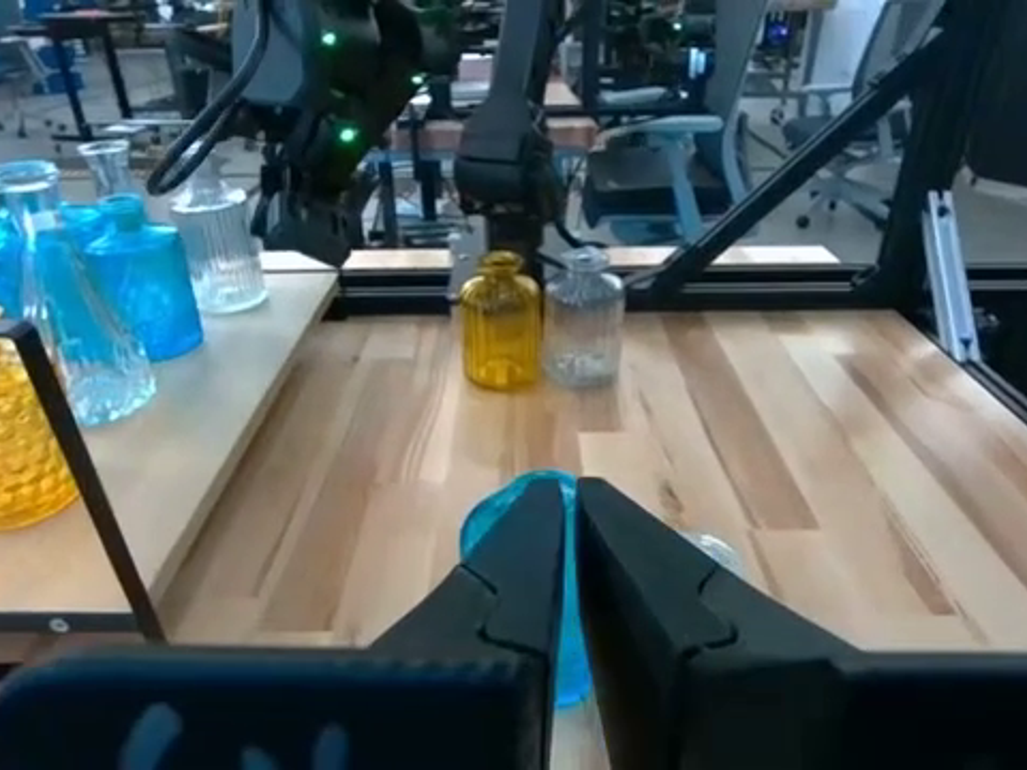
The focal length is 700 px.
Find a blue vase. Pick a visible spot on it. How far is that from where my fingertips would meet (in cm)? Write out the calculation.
Where the fingertips would meet: pixel (575, 512), depth: about 11.0 cm
Blue vase: pixel (133, 257), depth: about 46.5 cm
Ahead = object depth - fingertip depth = 46.5 - 11.0 = 35.5 cm
Right of the fingertips: about -26.5 cm
Down from the fingertips: about -10.9 cm
Distance = sqrt(ahead^2 + right^2 + down^2) = sqrt(35.5^2 + (-26.5)^2 + (-10.9)^2) = 45.6 cm
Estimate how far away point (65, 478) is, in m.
0.355
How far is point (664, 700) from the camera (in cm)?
6.5
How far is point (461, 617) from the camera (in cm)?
6.3
